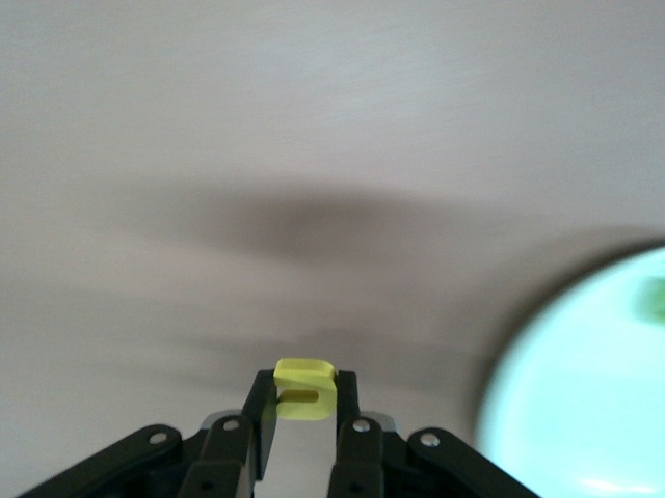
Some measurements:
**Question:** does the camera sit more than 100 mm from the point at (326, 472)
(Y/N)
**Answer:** Y

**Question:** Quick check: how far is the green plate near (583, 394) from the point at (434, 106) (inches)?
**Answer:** 7 in

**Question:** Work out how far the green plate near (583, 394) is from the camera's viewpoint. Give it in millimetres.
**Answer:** 211 mm

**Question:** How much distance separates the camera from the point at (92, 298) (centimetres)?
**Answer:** 21 cm

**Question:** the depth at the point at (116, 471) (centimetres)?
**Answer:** 9 cm

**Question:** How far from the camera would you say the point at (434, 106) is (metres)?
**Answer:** 0.18 m

